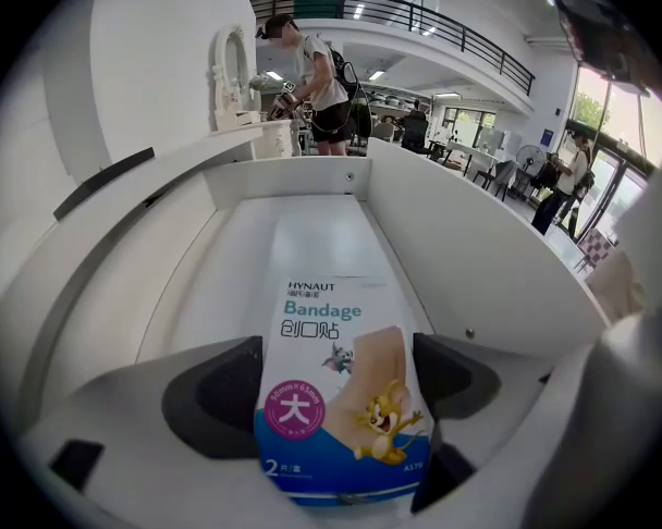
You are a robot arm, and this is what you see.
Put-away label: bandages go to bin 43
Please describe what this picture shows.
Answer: A wide-angle view shows a bandage pack between a gripper's dark pads at a white open compartment, with two people and some furniture in a bright room behind.
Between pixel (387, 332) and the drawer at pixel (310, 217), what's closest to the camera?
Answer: pixel (387, 332)
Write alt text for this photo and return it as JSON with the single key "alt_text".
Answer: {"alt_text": "A gripper with dark pads around a bandage pack showing cartoon characters, in front of a white compartment, with people in a bright room behind."}
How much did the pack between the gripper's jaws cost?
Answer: Can't tell from the photo.
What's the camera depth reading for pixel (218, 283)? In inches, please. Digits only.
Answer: 5.6
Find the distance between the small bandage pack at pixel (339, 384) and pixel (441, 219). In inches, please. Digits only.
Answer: 5.3
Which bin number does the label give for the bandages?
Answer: The label says bin 43.
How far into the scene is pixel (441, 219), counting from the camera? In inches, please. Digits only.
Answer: 4.4
